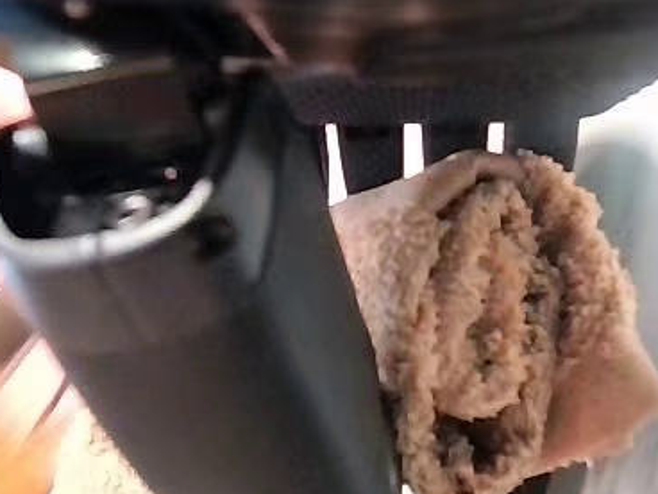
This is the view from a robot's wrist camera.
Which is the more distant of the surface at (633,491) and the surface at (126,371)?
the surface at (633,491)
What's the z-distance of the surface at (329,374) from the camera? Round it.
8 centimeters
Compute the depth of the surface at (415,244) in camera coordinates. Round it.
8 centimeters
